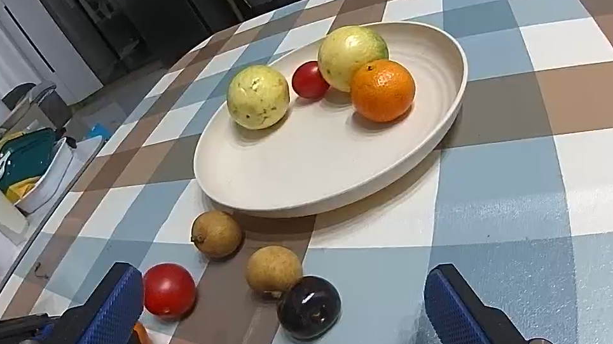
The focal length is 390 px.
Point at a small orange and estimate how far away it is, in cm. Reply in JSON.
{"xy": [381, 86], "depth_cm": 22.4}
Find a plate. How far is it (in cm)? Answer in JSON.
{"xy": [324, 157], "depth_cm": 24.9}
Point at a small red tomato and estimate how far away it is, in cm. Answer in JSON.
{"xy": [169, 286], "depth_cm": 19.8}
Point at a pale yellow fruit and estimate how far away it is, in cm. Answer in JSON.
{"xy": [353, 46], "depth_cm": 25.1}
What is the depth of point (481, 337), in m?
0.077
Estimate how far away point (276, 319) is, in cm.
17.9
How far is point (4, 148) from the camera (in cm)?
84.0
